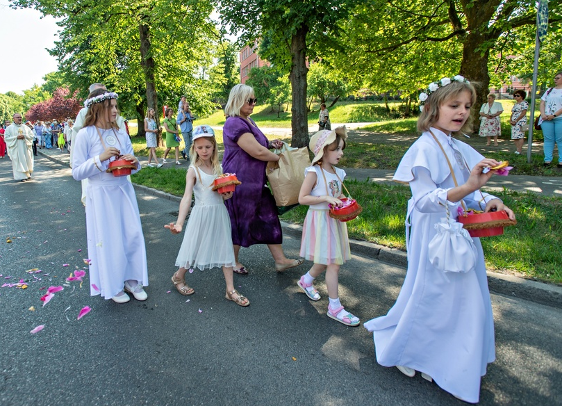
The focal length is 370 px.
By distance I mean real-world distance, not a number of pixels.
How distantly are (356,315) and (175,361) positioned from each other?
5.34 feet

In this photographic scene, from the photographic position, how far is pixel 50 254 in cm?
516

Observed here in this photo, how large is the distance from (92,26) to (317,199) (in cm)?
1664

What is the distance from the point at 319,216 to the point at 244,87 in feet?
4.89

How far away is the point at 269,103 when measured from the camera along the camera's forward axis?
161ft

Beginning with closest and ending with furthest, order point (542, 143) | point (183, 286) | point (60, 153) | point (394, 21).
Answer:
1. point (183, 286)
2. point (542, 143)
3. point (394, 21)
4. point (60, 153)

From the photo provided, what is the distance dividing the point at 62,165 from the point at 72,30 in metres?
6.41

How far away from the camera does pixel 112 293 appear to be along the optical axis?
11.7 feet

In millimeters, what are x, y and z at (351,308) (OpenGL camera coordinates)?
(678, -1015, -3536)

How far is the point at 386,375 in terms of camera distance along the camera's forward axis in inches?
102

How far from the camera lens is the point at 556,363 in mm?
2677

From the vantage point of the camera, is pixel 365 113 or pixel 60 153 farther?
pixel 365 113

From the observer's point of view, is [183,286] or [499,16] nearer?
[183,286]

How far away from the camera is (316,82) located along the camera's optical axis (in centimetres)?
3933

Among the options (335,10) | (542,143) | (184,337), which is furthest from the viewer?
(542,143)

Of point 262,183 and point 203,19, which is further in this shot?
point 203,19

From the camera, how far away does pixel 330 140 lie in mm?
3099

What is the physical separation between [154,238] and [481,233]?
494cm

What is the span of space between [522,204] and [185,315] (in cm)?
534

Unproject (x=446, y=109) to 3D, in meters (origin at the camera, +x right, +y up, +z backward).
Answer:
(1.04, 0.59, -2.29)

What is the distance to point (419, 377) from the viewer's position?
2.55 m

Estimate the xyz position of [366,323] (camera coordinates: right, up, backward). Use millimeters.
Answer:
(663, -934, -2841)

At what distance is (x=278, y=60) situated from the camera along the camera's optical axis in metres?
11.1
